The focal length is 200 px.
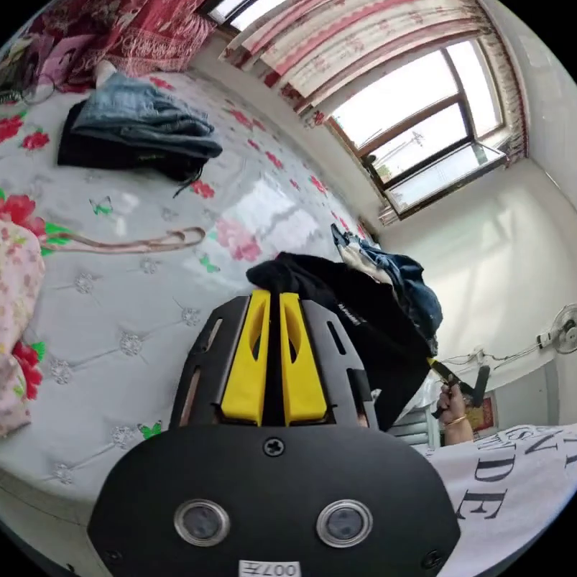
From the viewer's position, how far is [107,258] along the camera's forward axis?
1.139 feet

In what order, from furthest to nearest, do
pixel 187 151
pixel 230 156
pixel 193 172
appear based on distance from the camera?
1. pixel 230 156
2. pixel 193 172
3. pixel 187 151

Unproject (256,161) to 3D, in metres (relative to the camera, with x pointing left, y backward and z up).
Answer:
(0.205, -1.166, 0.836)

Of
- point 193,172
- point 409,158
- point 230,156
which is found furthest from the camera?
point 409,158

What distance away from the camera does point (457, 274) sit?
2.249 metres

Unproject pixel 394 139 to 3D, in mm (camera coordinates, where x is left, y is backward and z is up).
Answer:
(-1591, -2262, 2190)

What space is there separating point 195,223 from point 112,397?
21.32 inches

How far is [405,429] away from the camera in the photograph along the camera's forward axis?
2.080 m

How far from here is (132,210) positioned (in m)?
0.435

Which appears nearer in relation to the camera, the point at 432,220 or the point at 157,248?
the point at 157,248

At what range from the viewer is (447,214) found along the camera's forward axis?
2419mm

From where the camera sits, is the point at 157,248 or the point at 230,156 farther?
the point at 230,156

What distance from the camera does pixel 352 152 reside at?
7.099ft

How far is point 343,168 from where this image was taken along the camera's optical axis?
2.376 metres

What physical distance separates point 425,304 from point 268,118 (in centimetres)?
241.2

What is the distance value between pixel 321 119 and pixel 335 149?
48.6cm

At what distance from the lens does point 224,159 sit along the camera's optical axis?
2.949ft

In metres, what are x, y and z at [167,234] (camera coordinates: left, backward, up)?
(0.344, -0.500, 0.155)

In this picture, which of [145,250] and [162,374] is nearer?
[162,374]

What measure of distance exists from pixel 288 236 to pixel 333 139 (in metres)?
1.915

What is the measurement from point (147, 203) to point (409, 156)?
11.574 feet

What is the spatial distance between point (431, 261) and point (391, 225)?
94.8cm

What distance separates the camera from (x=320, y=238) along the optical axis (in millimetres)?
1355
